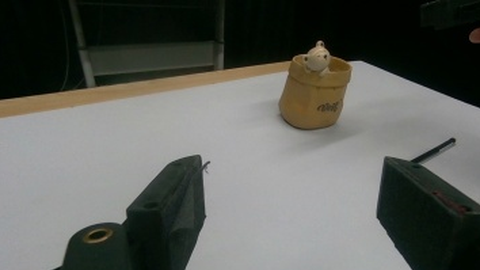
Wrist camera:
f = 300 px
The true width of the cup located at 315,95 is 7.5 centimeters.
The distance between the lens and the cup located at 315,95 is 35.6 centimeters.
